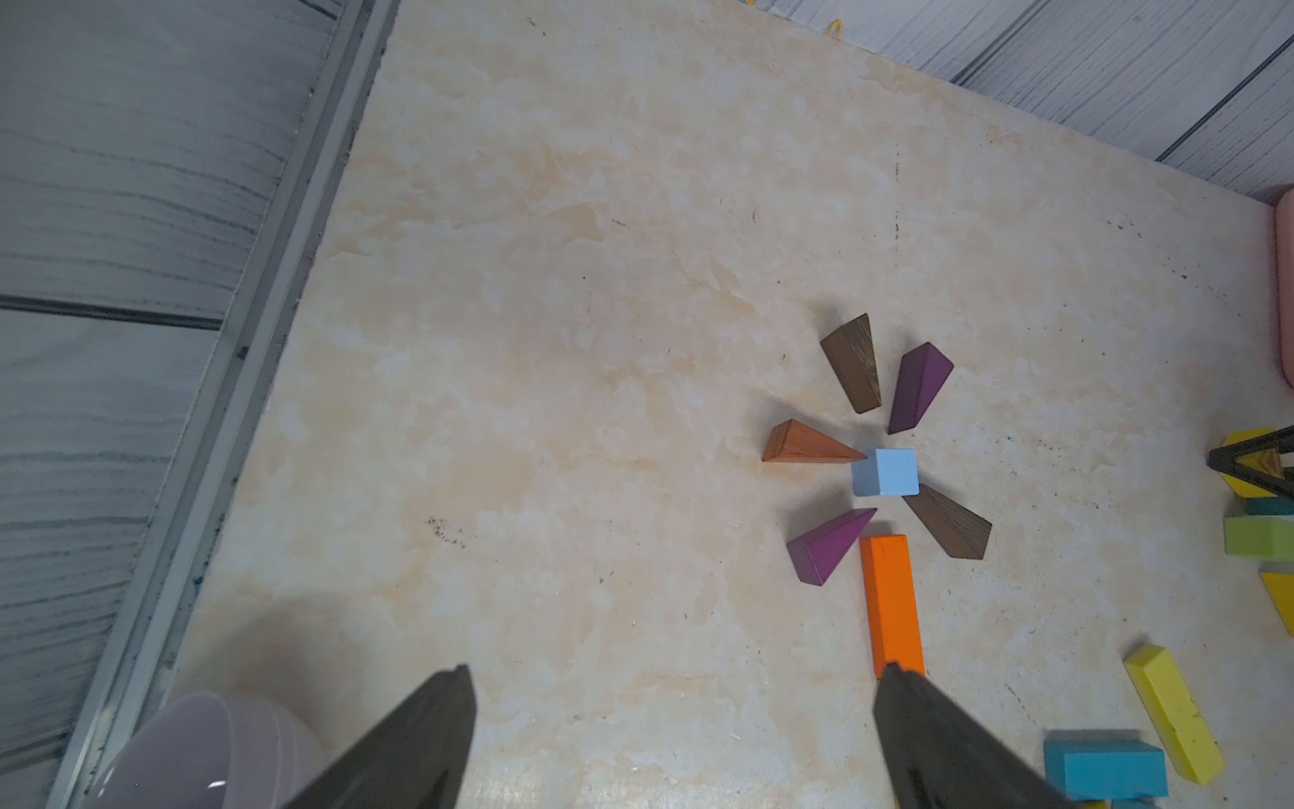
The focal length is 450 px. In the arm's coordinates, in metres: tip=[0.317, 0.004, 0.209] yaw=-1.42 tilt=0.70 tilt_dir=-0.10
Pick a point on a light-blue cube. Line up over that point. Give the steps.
Light-blue cube: at (887, 473)
Going straight down, the gripper lands at: (599, 582)
Gap right in the image ≈ 0.186 m
Gap up in the image ≈ 0.063 m
Image right, in the arm's axes = (cos(yaw), sin(yaw)) = (cos(-1.42), sin(-1.42)) = (0.150, -0.989)
Image up, in the arm's axes = (-sin(yaw), cos(yaw)) = (0.989, 0.150)
Move = gap right × image right + gap up × image up = 0.186 × (0.150, -0.989) + 0.063 × (0.989, 0.150) = (0.090, -0.175) m
New position = tip + move = (0.317, 0.004) + (0.090, -0.175) = (0.407, -0.171) m
Length of the move = √(0.090² + (-0.175)²) = 0.197 m
Lined up before the move (within 0.02 m)? 0.197 ≥ 0.02, so no
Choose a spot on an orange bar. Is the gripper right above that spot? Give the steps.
Orange bar: at (887, 565)
Going straight down, the gripper lands at: (599, 582)
Gap right in the image ≈ 0.192 m
Gap up in the image ≈ 0.006 m
Image right, in the arm's axes = (cos(yaw), sin(yaw)) = (cos(-1.42), sin(-1.42)) = (0.150, -0.989)
Image up, in the arm's axes = (-sin(yaw), cos(yaw)) = (0.989, 0.150)
Move = gap right × image right + gap up × image up = 0.192 × (0.150, -0.989) + 0.006 × (0.989, 0.150) = (0.035, -0.189) m
New position = tip + move = (0.317, 0.004) + (0.035, -0.189) = (0.352, -0.185) m
Length of the move = √(0.035² + (-0.189)²) = 0.192 m
Lined up (within 0.02 m)? 0.192 ≥ 0.02, so no
